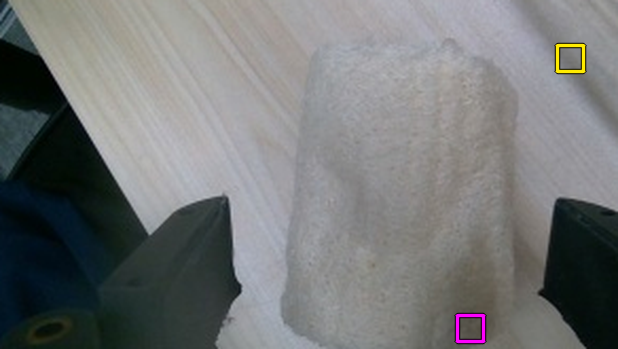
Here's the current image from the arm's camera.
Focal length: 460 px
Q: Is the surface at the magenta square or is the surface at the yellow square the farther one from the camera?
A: The surface at the yellow square.
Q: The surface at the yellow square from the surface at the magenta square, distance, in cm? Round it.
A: Roughly 10 centimetres.
